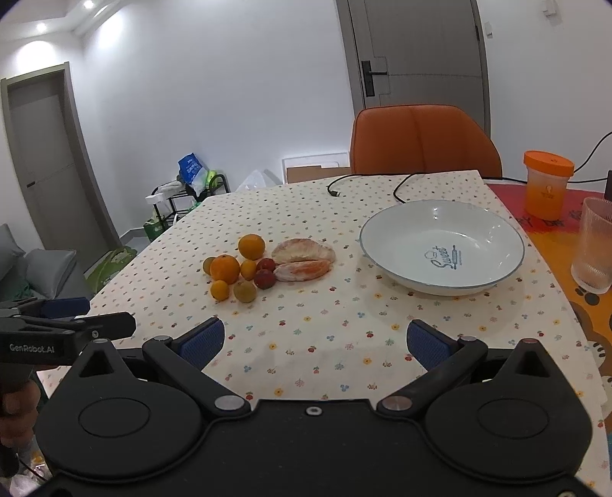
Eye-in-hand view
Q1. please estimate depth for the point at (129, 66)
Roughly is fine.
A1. Somewhere near 163 centimeters.

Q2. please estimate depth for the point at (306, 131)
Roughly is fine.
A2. Somewhere near 176 centimeters.

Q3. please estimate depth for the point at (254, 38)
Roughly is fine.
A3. Somewhere near 146 centimeters.

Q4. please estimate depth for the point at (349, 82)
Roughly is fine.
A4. Somewhere near 154 centimeters.

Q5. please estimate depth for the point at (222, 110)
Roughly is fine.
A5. Somewhere near 177 centimeters.

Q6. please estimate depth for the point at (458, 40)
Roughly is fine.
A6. Somewhere near 121 centimeters.

